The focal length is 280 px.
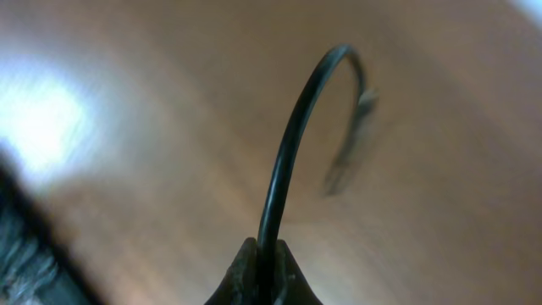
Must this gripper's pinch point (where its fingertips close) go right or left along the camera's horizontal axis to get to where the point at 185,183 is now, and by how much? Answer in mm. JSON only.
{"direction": "left", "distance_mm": 121}

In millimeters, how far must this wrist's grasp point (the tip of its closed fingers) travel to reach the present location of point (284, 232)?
298

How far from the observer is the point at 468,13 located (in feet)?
1.221

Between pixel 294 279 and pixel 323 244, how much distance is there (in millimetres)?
334

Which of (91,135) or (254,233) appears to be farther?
(91,135)

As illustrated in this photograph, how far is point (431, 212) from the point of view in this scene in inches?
14.42

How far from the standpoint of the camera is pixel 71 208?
411 millimetres

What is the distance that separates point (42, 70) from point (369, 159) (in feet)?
1.681

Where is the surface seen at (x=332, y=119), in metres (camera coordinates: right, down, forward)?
(0.089, -0.044, 0.383)

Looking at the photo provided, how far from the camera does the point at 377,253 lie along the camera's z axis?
37.0 cm

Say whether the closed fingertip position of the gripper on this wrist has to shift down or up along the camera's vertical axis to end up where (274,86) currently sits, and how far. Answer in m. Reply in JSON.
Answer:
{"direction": "up", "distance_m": 0.127}

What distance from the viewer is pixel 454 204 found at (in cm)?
36.4

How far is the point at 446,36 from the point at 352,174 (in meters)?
0.229

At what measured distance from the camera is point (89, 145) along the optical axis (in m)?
0.413

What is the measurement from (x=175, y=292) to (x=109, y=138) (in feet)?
0.809

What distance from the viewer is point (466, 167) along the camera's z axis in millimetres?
365

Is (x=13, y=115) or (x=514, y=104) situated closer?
(x=514, y=104)

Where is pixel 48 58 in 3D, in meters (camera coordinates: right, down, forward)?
(-0.343, -0.145, 0.425)

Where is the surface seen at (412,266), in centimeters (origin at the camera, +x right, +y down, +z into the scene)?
(19.3, 15.4, 36.5)

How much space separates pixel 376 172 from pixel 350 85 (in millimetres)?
126

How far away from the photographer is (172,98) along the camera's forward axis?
0.405m

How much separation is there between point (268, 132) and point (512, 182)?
33.1 cm

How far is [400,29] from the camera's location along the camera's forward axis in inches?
14.95

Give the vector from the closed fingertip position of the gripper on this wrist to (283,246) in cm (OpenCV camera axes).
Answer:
(0.5, -0.6, -1.0)
